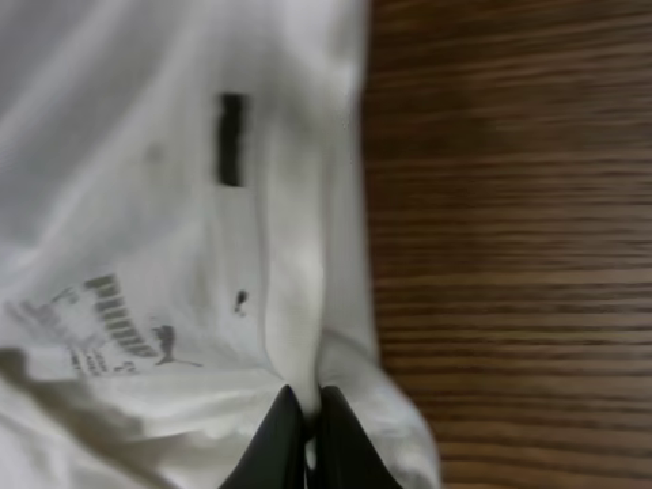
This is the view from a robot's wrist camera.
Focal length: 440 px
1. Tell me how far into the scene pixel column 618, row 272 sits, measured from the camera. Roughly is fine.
About 0.10m
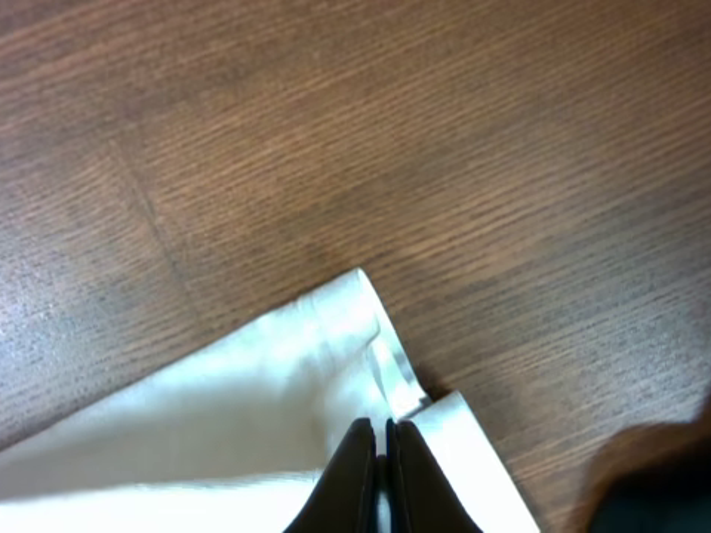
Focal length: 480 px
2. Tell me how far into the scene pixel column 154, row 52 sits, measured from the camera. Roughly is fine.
About 0.17m
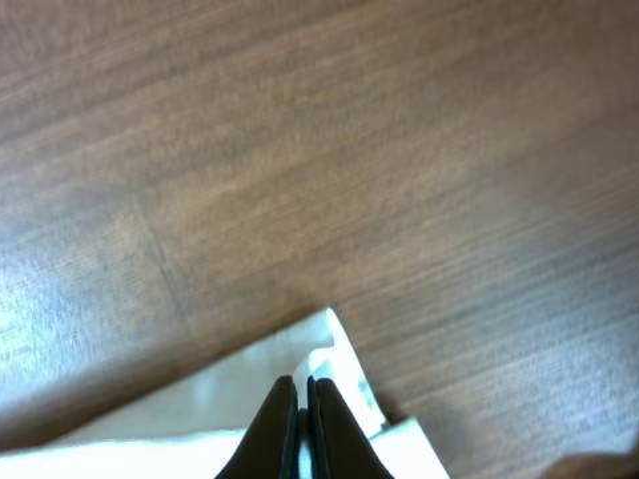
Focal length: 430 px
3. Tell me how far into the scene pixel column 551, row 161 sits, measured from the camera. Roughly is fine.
About 0.19m
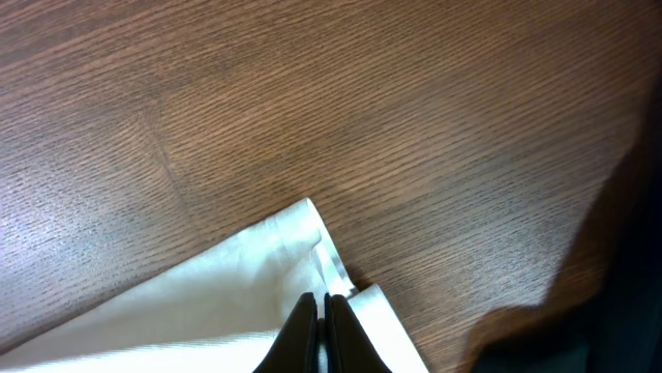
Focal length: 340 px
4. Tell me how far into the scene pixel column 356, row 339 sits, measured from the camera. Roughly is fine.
About 0.07m
